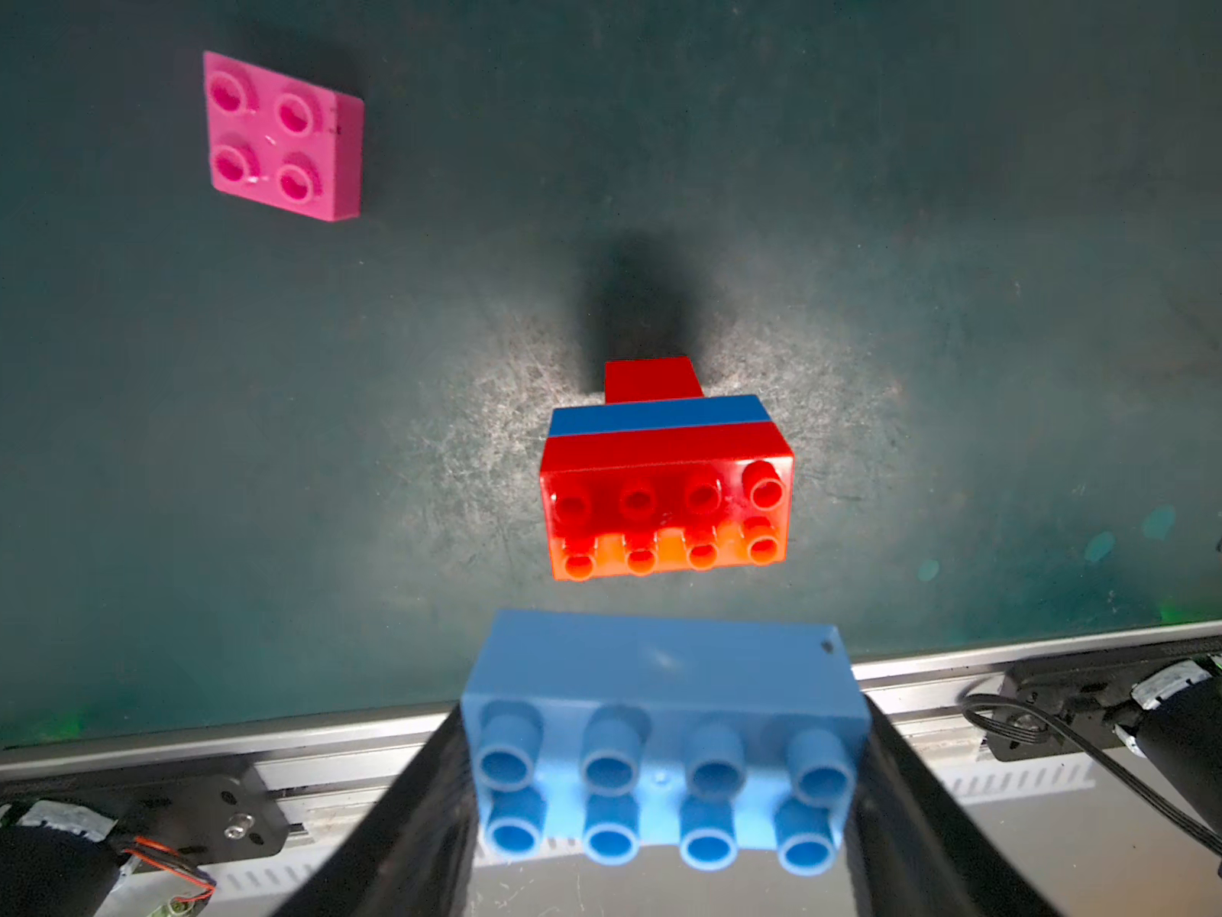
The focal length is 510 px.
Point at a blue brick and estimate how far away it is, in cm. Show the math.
Position in the image: (649, 730)
Opposite edges: (467, 733), (860, 752)
Size in the image = √((860 − 467)² + (752 − 733)²) = 393 px
Actual size ≈ 5.6 cm
Depth = focal length × actual size / size in the image = 510 × 5.6 / 393 = 7.3 cm
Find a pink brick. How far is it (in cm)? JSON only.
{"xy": [282, 125], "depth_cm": 13.6}
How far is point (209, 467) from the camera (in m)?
0.195
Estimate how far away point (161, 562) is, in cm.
21.1
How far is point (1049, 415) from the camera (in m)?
0.211
